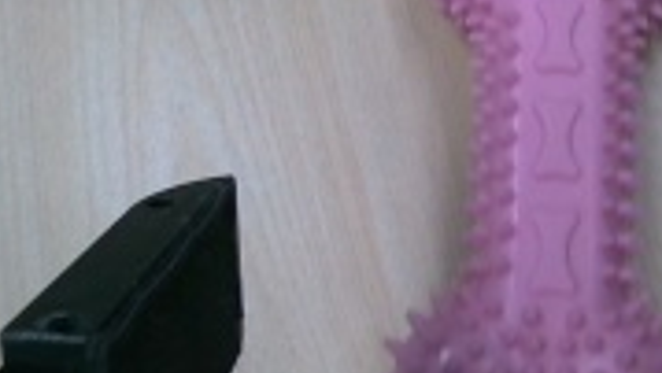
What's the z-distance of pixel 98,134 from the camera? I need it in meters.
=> Its depth is about 0.19 m.
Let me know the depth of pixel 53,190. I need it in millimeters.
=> About 193 mm.
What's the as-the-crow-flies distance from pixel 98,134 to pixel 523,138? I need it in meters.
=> My estimate is 0.10 m.
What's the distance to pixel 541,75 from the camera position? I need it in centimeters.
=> Depth: 15 cm.
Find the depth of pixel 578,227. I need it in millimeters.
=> It's 139 mm away.
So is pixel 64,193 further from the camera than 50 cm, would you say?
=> No
